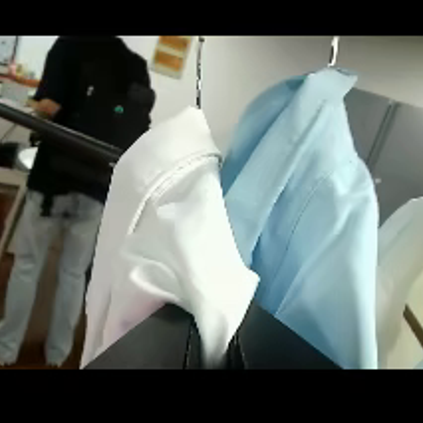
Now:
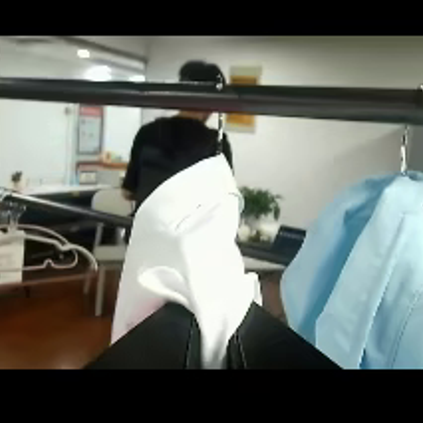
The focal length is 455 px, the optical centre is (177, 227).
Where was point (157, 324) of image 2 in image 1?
on the gripper
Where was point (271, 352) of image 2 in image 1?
on the gripper
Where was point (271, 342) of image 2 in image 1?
on the gripper
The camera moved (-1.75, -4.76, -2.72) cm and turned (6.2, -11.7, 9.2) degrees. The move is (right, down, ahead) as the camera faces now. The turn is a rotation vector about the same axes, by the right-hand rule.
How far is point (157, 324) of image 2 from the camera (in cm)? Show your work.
Match in image 1: it moves with the camera, so can't triangulate
Depth ≈ 12.3 cm
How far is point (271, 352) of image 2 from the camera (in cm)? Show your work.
Match in image 1: it moves with the camera, so can't triangulate
Depth ≈ 10.9 cm
